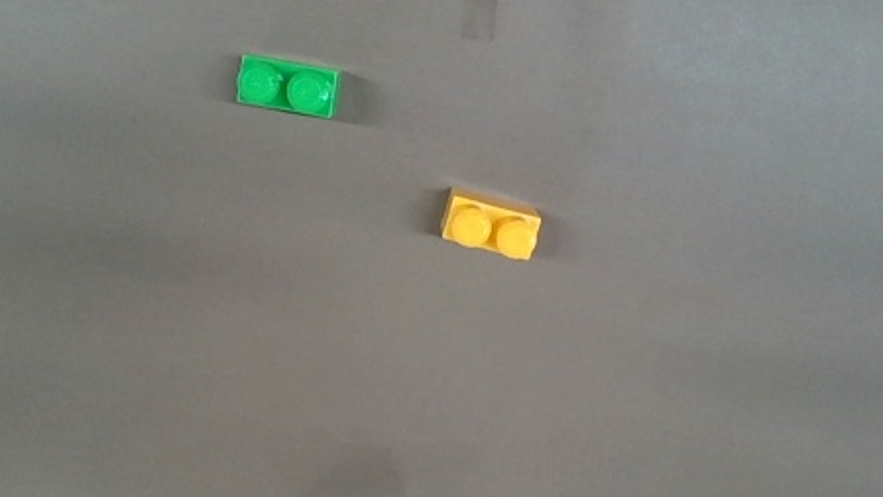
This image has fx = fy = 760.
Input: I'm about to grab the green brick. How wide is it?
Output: 1.3 in.
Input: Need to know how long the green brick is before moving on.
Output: 2.4 in.
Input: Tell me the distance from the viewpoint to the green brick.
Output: 19.2 in.
